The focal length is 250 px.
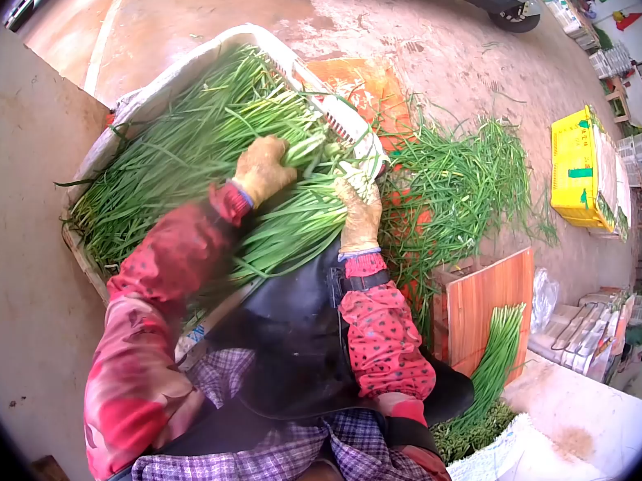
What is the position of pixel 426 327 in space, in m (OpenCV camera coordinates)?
(0.410, 0.349, 0.889)

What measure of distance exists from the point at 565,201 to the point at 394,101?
1161 mm

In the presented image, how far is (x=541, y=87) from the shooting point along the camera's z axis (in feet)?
3.278

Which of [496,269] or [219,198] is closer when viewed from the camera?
[219,198]

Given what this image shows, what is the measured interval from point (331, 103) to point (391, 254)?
53.3cm

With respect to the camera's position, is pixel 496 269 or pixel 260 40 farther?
pixel 496 269

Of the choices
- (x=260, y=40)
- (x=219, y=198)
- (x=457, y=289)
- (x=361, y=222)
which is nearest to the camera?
(x=219, y=198)

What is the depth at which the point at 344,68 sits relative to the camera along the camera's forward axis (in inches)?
30.64

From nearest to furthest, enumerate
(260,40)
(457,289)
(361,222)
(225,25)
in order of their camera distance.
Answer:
(361,222)
(260,40)
(457,289)
(225,25)

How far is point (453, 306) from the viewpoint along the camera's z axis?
0.573m

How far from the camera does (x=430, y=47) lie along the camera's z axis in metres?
0.842

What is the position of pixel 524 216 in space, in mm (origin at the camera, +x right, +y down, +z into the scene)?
(1039, -105, 975)

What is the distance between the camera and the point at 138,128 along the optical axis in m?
0.410

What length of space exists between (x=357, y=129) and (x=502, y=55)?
59.03 inches

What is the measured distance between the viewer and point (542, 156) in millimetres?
989

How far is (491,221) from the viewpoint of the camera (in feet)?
3.016

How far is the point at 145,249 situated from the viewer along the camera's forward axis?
0.868 feet

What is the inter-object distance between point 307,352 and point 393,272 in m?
0.511

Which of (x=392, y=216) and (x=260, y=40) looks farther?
(x=392, y=216)

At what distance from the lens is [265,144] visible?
0.352m

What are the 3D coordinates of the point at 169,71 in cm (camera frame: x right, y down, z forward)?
(-32.8, -35.1, 36.9)

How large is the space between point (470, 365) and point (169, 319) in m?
0.803

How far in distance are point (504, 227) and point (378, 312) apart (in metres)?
1.018
